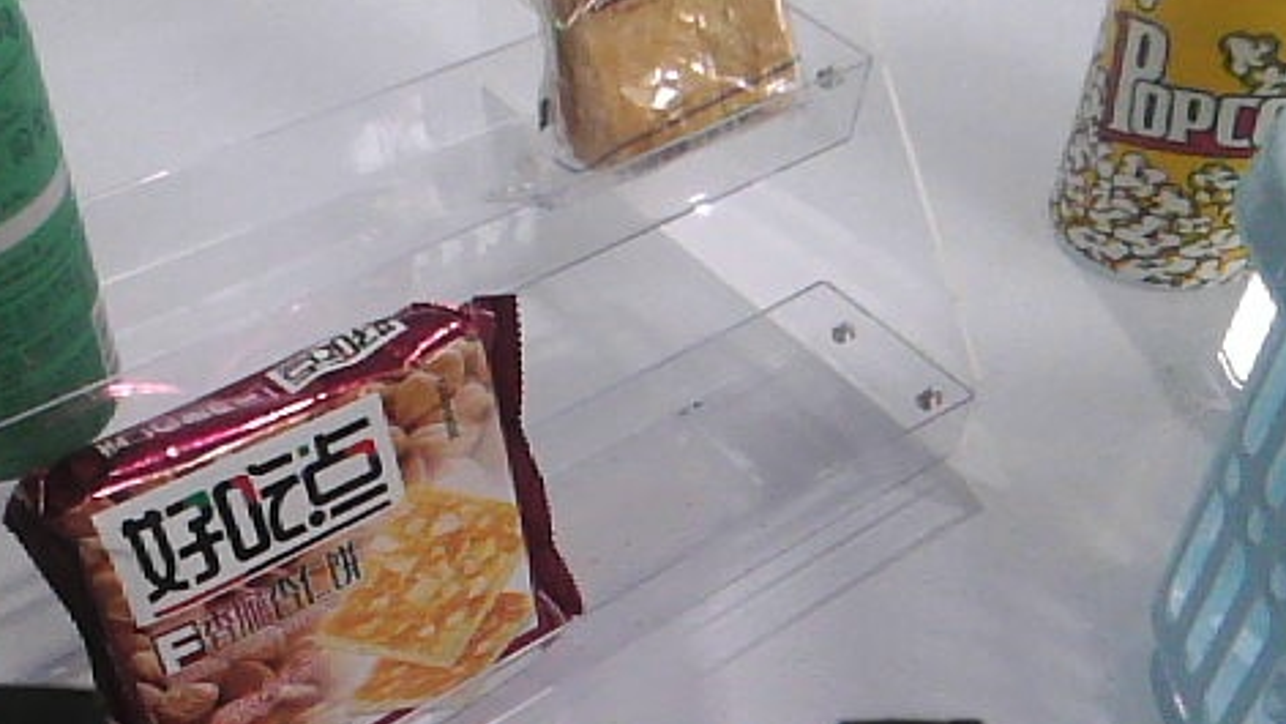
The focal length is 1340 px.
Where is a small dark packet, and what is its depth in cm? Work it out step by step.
Location: (288, 561)
Opposite edges: (94, 662), (532, 464)
Size in the image = √((532 − 94)² + (662 − 464)²) = 481 px
Physical size ≈ 13.5 cm
Depth = focal length × physical size ÷ size in the image = 1340 × 13.5 ÷ 481 = 37.6 cm
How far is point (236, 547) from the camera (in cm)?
34.3
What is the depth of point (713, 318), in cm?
55.7
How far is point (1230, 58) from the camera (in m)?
0.482
